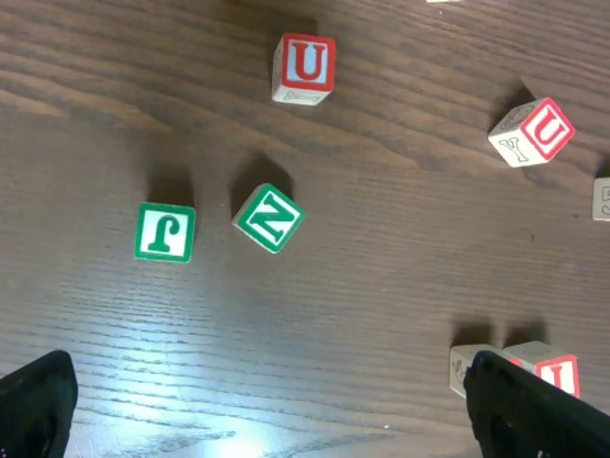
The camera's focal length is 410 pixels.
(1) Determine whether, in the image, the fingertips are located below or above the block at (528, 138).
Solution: Below.
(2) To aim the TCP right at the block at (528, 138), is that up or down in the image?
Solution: Up.
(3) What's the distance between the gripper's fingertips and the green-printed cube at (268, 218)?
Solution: 140 mm.
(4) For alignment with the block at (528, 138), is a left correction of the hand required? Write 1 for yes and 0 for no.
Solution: 0
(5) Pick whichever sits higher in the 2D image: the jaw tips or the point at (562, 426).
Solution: The jaw tips.
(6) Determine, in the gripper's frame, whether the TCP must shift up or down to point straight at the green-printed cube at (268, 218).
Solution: Down.
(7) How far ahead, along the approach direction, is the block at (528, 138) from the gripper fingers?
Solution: 183 mm.
